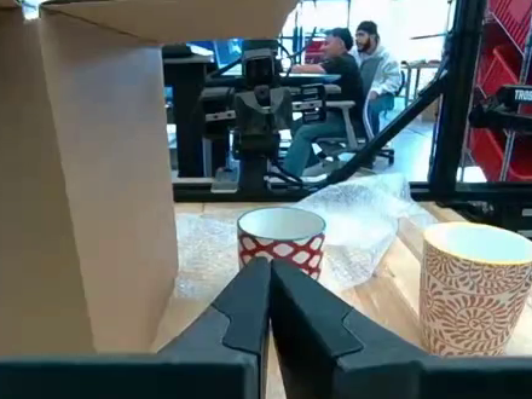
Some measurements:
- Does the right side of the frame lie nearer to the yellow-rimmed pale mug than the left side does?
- yes
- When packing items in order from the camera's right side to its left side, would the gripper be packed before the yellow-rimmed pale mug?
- no
